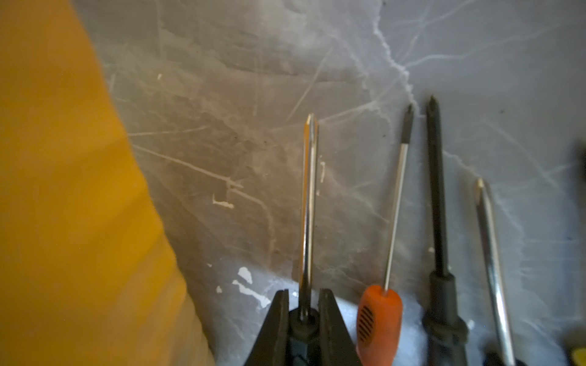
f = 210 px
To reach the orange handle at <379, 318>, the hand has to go right.
